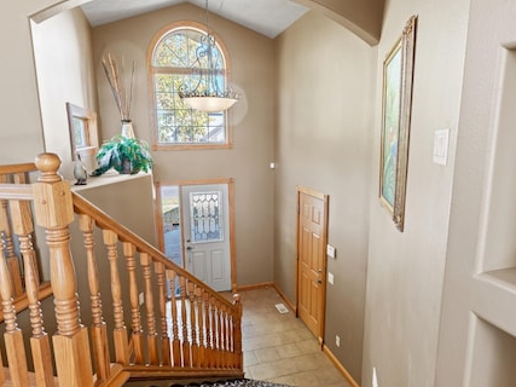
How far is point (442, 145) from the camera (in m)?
1.530
